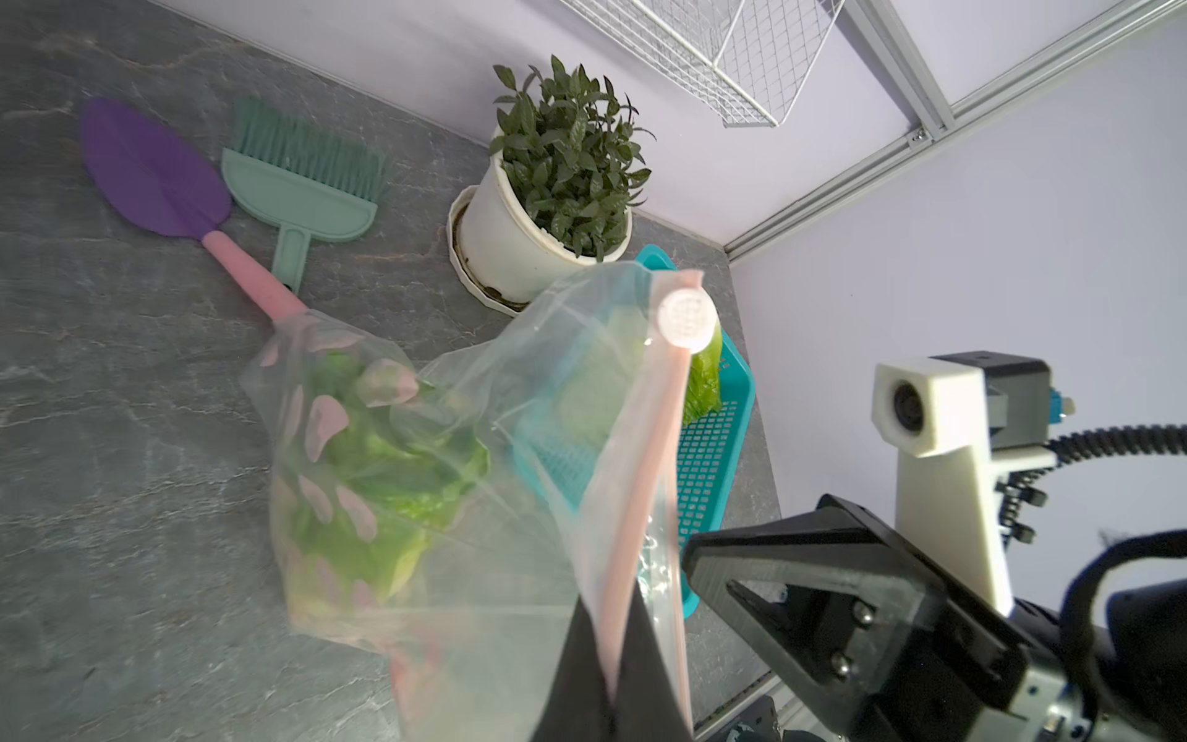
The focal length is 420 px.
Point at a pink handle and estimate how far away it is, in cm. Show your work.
Position in the image: (257, 282)
Opposite edges: (209, 233), (291, 316)
Apparent span = sqrt((291 - 209)^2 + (316 - 233)^2) = 117 px
Actual span ≈ 9.1 cm
Distance = focal length * actual span / apparent span = 420 * 9.1 / 117 = 32.7 cm
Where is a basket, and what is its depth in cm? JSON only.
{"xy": [711, 439], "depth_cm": 57.6}
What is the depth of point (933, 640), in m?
0.137
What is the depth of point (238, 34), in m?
0.408
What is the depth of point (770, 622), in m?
0.155
